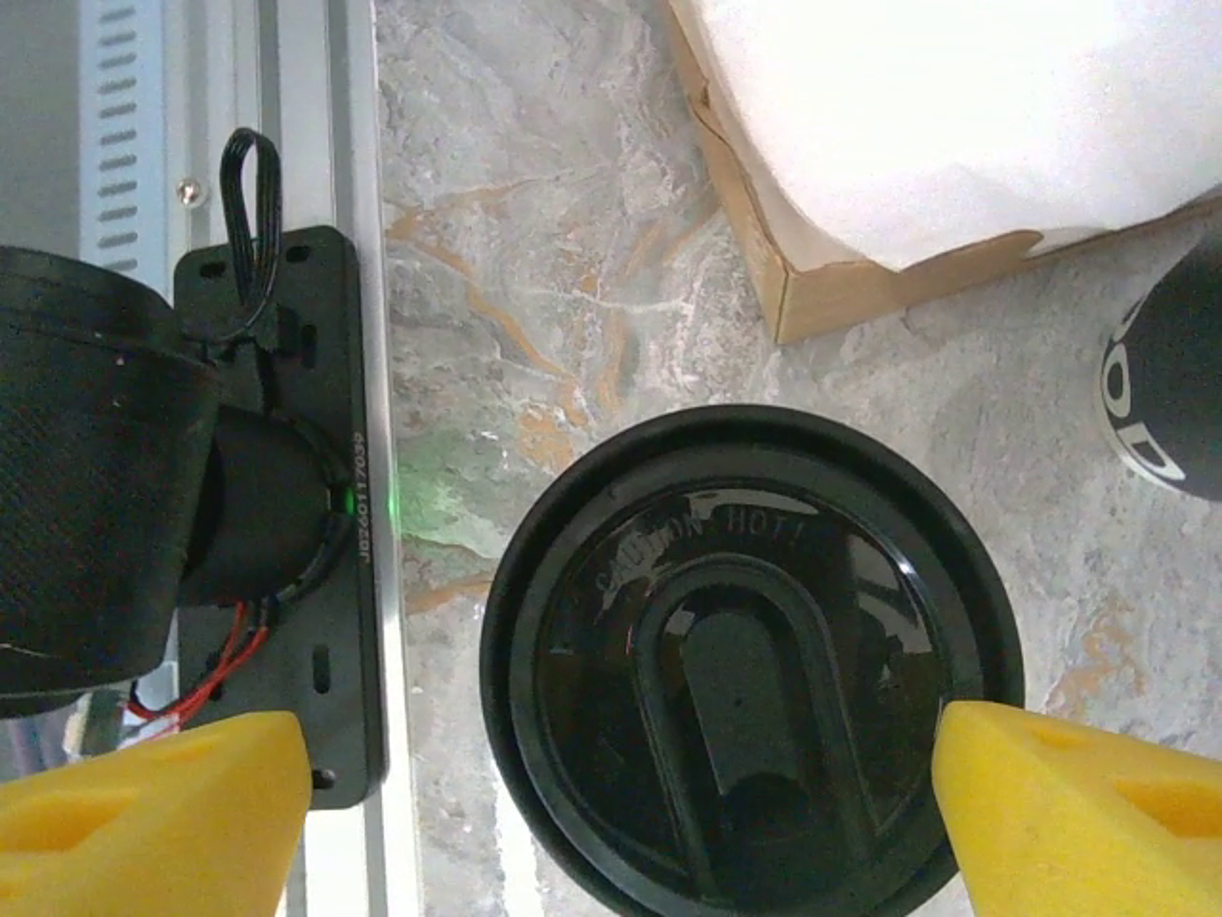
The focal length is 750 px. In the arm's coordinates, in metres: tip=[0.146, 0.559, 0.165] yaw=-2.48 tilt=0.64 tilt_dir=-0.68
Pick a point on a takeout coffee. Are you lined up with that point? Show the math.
Takeout coffee: at (745, 650)
Spot straight below the gripper: (645, 712)
Error right in the picture ≈ 0.015 m
Error up in the picture ≈ 0.010 m
Picture right, in the arm's axes = (cos(yaw), sin(yaw)) = (cos(-2.48), sin(-2.48)) = (-0.789, -0.614)
Picture up, in the arm's axes = (-sin(yaw), cos(yaw)) = (0.614, -0.789)
Move = error right × picture right + error up × picture up = 0.015 × (-0.789, -0.614) + 0.010 × (0.614, -0.789) = (-0.006, -0.017) m
New position = tip + move = (0.146, 0.559) + (-0.006, -0.017) = (0.140, 0.542) m
Distance to move = √((-0.006)² + (-0.017)²) = 0.018 m
Lined up (within 0.02 m)? 0.018 < 0.02, so yes
